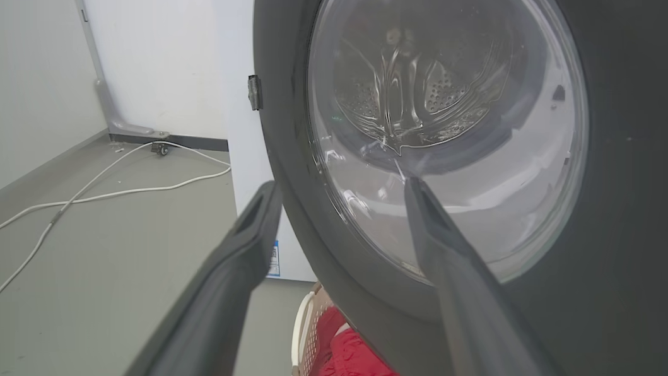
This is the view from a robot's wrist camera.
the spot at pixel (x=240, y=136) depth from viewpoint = 499 mm.
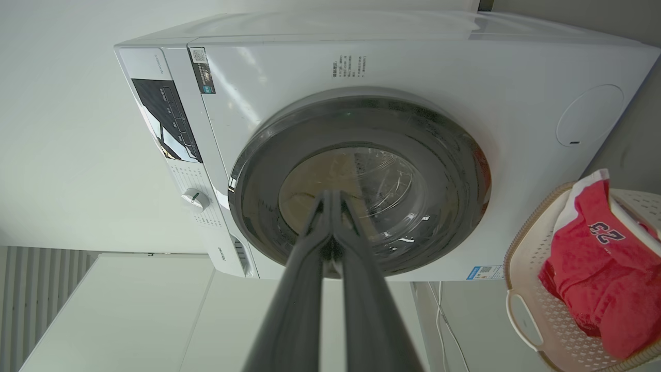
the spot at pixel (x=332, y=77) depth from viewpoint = 369 mm.
